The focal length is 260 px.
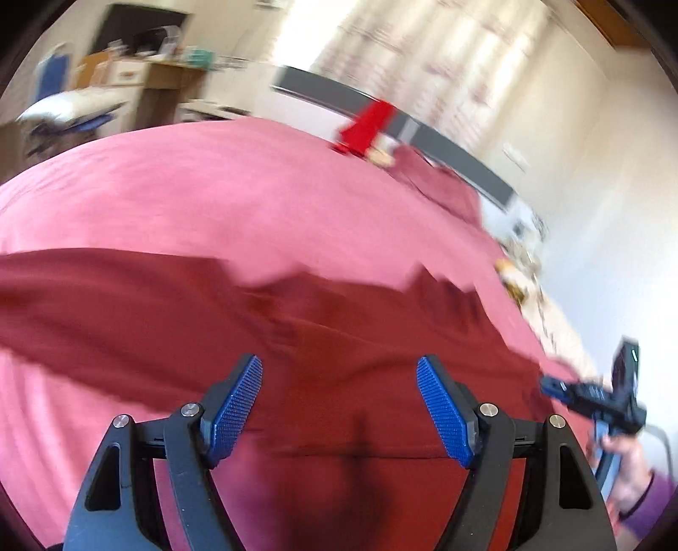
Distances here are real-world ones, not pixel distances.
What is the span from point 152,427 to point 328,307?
0.630ft

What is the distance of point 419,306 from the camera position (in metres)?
0.325

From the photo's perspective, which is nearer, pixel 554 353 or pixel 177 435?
pixel 177 435

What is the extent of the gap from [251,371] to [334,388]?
0.339ft

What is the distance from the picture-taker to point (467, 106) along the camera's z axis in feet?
4.416

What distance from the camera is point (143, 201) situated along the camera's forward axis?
0.836ft

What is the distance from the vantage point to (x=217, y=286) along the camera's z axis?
20.3 cm

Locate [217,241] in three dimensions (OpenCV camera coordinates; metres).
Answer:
(-0.132, -0.051, 0.262)

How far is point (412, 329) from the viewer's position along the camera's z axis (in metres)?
0.285

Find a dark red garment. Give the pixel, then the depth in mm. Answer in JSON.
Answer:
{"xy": [297, 305], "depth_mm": 226}

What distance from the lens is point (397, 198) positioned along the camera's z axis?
2.854ft

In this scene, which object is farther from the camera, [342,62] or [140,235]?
[342,62]

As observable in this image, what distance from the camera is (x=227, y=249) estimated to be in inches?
10.21

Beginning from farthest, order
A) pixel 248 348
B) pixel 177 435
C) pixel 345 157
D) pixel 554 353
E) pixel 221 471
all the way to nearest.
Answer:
pixel 345 157 > pixel 554 353 > pixel 248 348 > pixel 221 471 > pixel 177 435

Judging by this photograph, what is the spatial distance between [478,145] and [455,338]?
1877 mm

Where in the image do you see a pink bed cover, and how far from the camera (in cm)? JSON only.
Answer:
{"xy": [254, 191], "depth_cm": 40.6}

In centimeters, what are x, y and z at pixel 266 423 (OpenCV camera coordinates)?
(-4.5, 8.5, 14.5)

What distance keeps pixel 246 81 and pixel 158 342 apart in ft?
6.641

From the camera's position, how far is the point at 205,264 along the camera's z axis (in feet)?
0.680
